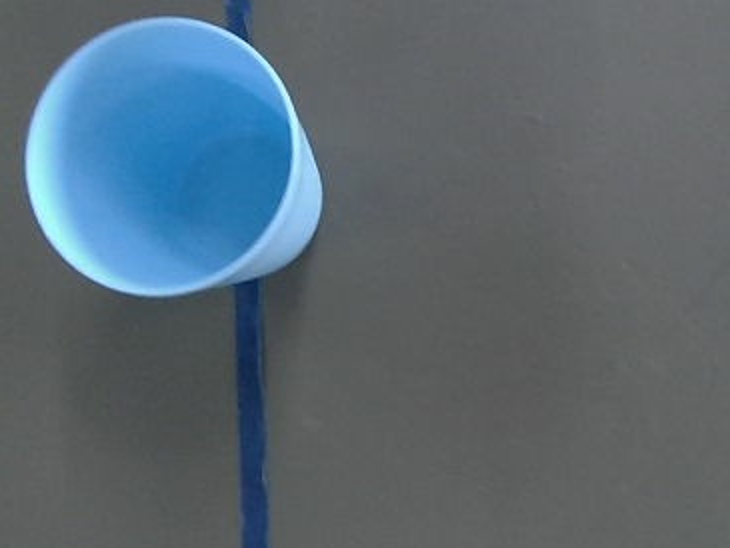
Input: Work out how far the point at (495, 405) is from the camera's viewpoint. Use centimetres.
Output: 32.2 centimetres from the camera.
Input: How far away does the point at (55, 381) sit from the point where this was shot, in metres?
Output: That's 0.347 metres.
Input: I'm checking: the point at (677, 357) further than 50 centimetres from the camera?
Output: no
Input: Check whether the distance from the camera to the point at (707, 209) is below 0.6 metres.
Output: yes
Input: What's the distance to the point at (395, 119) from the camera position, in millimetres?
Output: It's about 335 millimetres away.
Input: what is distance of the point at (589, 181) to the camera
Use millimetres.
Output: That's 323 millimetres.
